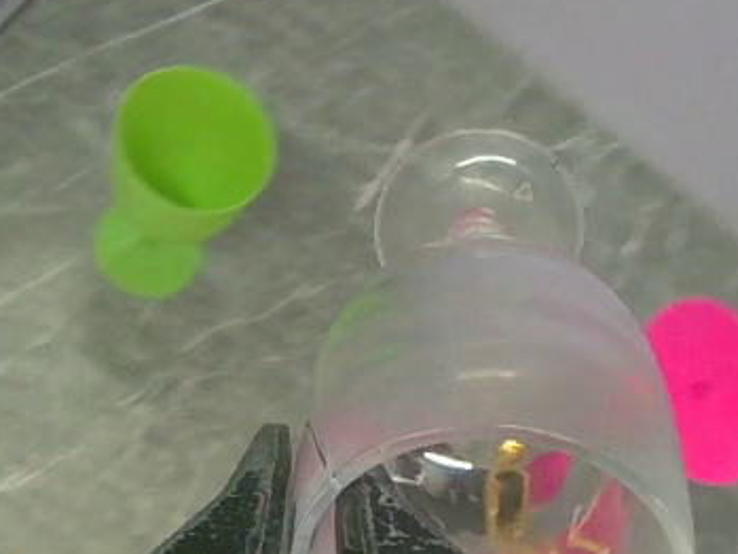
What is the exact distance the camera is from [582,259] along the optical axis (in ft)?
2.376

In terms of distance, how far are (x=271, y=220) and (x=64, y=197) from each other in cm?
14.8

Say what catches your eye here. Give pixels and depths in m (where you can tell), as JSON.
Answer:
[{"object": "clear wine glass", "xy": [497, 385]}, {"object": "green cup", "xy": [182, 174], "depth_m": 0.508}]

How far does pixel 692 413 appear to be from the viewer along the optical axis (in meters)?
0.330

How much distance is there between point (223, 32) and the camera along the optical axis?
25.77 inches

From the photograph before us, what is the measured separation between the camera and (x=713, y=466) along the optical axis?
0.323m

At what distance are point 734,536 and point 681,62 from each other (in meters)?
0.395

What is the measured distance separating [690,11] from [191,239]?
430 millimetres

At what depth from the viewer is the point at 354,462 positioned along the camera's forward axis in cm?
12.4

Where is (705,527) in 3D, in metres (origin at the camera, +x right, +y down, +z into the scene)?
(0.280, 0.209, 0.685)

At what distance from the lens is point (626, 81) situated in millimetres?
732

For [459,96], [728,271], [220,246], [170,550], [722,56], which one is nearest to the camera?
[170,550]

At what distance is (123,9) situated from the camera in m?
0.627

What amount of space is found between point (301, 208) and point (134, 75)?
0.156m

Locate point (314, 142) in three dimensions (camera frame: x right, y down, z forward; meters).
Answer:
(-0.044, -0.103, 0.655)

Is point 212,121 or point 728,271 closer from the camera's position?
point 212,121

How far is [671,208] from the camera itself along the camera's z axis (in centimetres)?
78.3

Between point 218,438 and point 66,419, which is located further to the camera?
point 218,438
